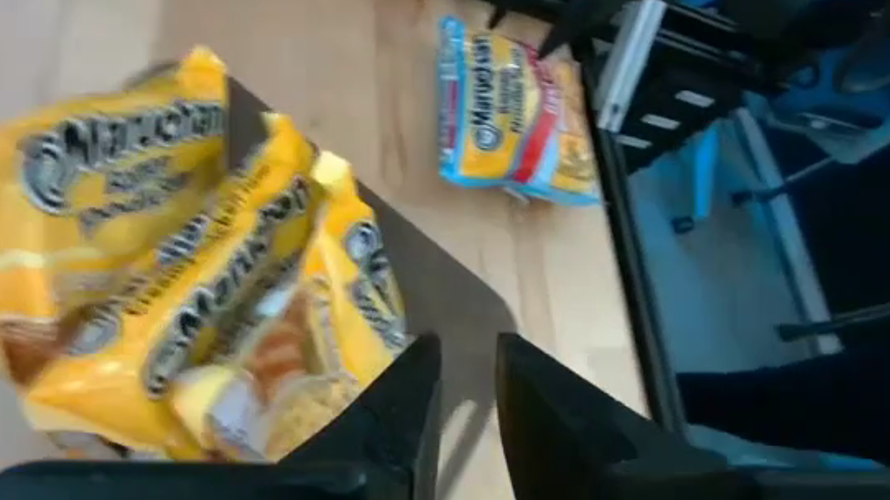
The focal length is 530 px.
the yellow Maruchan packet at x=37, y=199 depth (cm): 13.3
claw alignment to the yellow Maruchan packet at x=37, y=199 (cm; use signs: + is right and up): (-10.6, +2.4)
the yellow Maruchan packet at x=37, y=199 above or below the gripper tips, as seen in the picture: above
